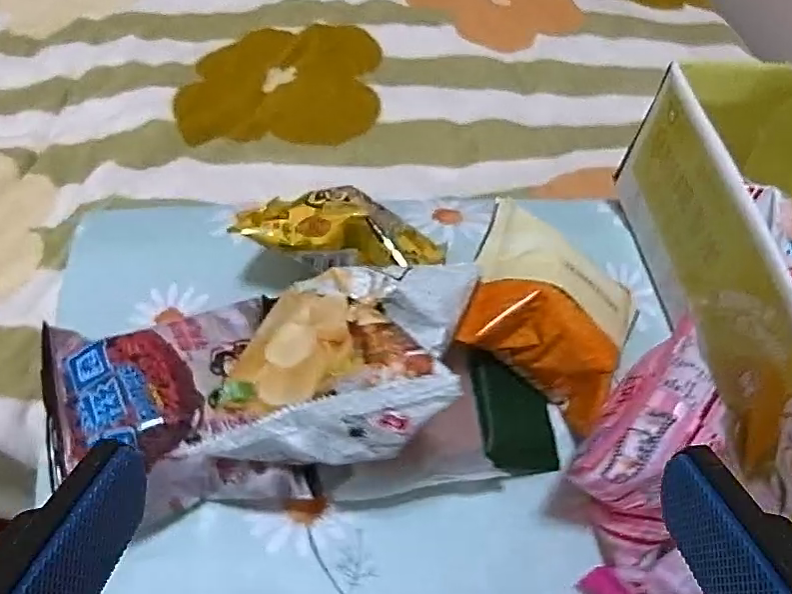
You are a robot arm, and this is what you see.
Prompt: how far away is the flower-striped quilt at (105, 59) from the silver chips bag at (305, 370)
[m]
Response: approx. 0.702 m

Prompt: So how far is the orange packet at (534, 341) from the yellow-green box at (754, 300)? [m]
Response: approx. 0.125 m

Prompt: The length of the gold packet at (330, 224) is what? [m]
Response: approx. 0.118 m

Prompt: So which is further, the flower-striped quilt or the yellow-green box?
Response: the flower-striped quilt

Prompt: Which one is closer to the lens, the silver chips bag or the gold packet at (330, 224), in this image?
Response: the silver chips bag

